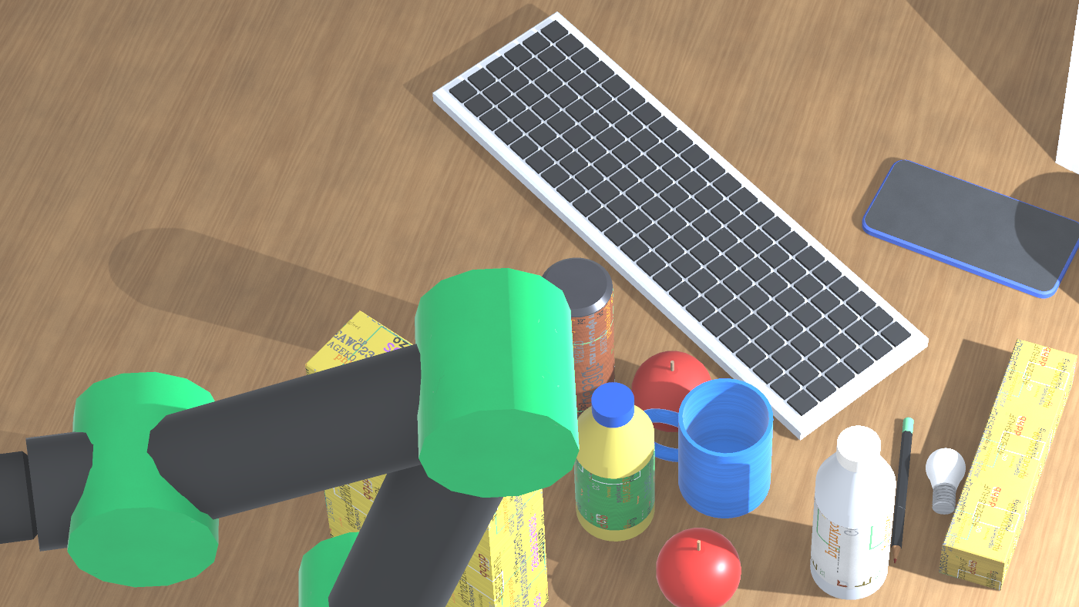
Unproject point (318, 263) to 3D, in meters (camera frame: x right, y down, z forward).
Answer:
(-0.171, -0.031, 2.630)

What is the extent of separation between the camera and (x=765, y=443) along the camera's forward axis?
2428 millimetres

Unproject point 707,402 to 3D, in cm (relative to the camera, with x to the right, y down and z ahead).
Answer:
(12.2, 7.2, 247.0)

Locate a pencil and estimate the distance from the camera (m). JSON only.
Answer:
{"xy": [902, 487], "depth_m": 2.483}

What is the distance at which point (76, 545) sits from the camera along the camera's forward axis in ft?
6.868

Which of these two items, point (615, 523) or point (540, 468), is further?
point (615, 523)

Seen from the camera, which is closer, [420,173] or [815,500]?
[815,500]

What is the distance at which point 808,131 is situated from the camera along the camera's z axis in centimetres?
269.2

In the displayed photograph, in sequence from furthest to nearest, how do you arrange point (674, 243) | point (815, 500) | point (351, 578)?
point (674, 243) → point (815, 500) → point (351, 578)

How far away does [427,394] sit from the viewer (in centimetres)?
196.9

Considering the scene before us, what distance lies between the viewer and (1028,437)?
246.8cm

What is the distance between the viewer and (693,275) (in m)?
2.591

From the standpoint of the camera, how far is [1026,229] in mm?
2618

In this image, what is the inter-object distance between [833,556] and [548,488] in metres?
0.230

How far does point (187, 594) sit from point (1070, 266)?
71.9cm

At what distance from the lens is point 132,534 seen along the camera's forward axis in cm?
208.6

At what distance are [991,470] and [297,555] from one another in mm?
506

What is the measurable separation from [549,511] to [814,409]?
0.211 metres
